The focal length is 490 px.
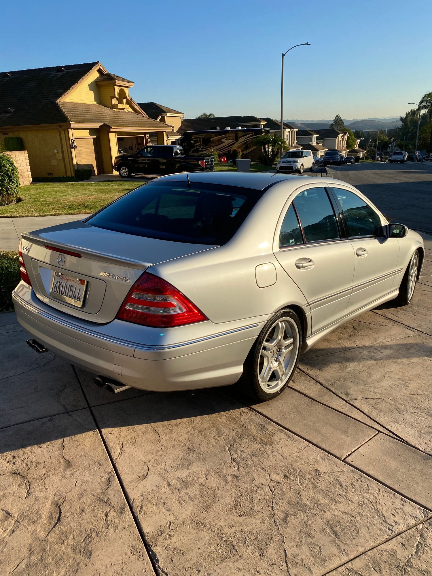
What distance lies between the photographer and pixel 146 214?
3.90 metres

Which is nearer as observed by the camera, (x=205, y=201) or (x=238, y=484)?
(x=238, y=484)

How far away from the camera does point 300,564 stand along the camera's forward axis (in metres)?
2.34

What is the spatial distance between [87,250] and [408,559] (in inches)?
97.3

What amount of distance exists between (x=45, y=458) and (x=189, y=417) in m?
1.01

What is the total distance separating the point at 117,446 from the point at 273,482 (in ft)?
3.38

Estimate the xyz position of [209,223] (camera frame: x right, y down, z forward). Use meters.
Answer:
(-0.05, -0.47, 3.57)

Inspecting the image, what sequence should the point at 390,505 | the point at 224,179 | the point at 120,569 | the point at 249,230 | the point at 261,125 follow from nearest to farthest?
the point at 120,569 → the point at 390,505 → the point at 249,230 → the point at 224,179 → the point at 261,125

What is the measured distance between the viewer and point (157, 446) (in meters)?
3.20

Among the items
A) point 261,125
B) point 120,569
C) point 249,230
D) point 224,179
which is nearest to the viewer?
point 120,569

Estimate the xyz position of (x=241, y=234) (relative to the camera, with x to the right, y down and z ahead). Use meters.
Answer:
(0.17, -0.37, 3.38)

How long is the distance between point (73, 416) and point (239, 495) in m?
1.38

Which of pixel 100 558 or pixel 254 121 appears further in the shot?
pixel 254 121

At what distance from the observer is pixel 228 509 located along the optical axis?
268 centimetres

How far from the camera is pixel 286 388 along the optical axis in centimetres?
402

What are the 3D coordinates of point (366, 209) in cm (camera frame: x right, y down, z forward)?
(153, -80, 500)

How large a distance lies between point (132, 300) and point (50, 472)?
1.14 m

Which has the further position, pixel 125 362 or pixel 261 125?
pixel 261 125

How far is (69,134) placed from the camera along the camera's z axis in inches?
963

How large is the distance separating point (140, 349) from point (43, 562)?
1.15 m

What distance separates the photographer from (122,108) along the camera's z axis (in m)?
31.0

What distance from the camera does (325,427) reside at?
135 inches

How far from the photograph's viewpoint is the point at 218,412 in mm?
3625
